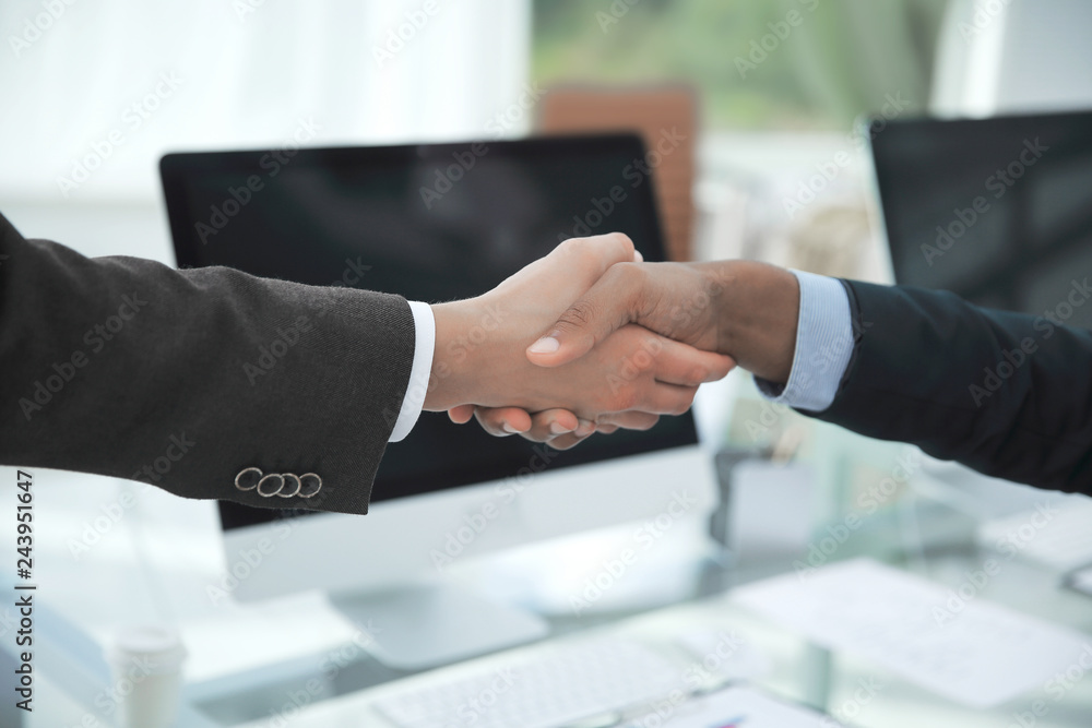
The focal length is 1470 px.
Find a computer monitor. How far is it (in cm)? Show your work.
Position in the image: (431, 261)
Edge pixels: (379, 147), (501, 636)
Size in pixels = √((501 − 379)² + (636 − 147)²) = 504 px
Real size ≈ 43.6 cm
Distance = focal length × real size ÷ size in pixels = 1470 × 43.6 ÷ 504 = 127.2 cm
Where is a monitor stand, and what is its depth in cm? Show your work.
Position in the image: (436, 624)
Edge pixels: (331, 603), (547, 631)
Size in pixels = √((547 − 331)² + (631 − 603)²) = 218 px
Real size ≈ 18.8 cm
Distance = focal length × real size ÷ size in pixels = 1470 × 18.8 ÷ 218 = 126.8 cm
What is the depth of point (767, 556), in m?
1.426
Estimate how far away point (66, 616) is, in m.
1.250
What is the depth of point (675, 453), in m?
1.388
